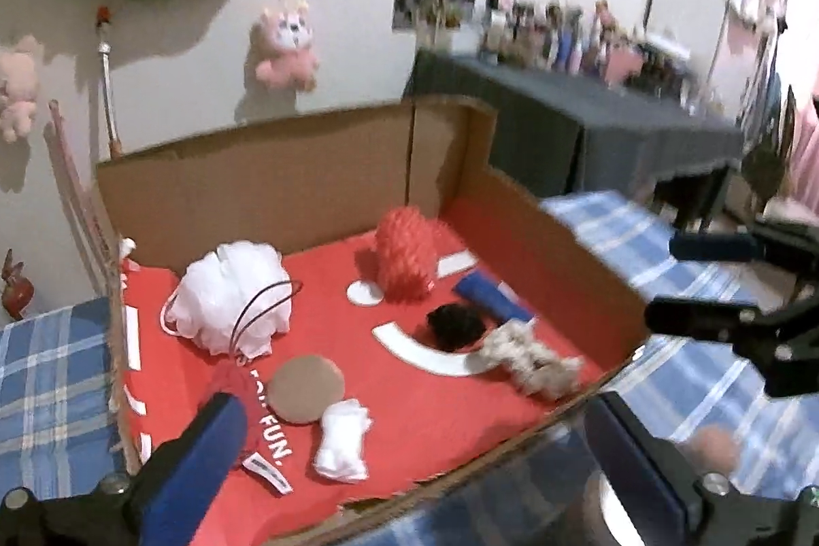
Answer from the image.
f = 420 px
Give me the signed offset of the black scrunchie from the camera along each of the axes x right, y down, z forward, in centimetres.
(3.0, 3.7, 31.0)
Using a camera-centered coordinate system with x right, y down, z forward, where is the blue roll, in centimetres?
(6.7, 1.9, 35.3)
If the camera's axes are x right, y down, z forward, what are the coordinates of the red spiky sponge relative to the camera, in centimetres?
(-0.6, -1.5, 34.0)
